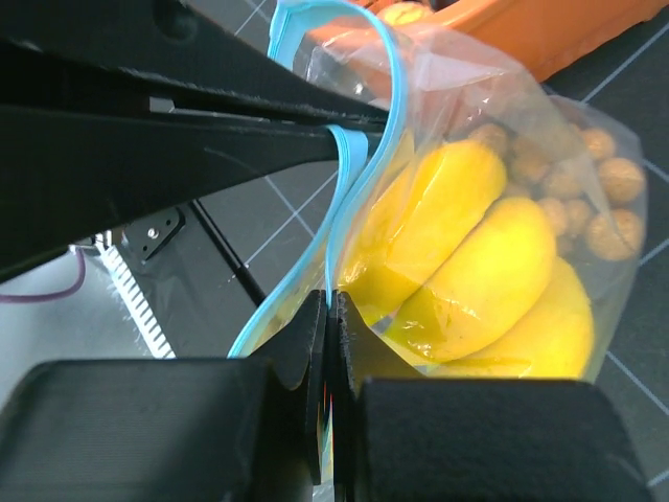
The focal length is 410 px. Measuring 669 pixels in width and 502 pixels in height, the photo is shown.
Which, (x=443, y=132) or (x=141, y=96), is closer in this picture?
(x=141, y=96)

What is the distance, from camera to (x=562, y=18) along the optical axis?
214 millimetres

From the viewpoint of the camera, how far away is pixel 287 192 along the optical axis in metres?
0.39

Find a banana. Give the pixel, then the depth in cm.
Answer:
(470,263), 14.8 cm

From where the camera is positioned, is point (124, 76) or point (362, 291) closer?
point (124, 76)

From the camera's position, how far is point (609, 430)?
0.102 feet

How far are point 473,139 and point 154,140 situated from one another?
4.38 inches

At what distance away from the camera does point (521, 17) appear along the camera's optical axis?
19.4cm

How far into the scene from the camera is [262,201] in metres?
0.40

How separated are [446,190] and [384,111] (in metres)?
0.04

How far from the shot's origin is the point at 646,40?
0.948ft

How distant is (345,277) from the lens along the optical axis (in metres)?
0.14

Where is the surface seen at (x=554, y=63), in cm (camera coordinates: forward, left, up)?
(26.5, -14.3, 12.2)

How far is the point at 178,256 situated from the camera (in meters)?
0.42

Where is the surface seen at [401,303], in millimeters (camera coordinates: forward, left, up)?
(149, -24, -19)

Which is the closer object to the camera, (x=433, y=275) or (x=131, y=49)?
(x=131, y=49)

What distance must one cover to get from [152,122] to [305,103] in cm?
4.1

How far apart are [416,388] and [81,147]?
6.2 centimetres
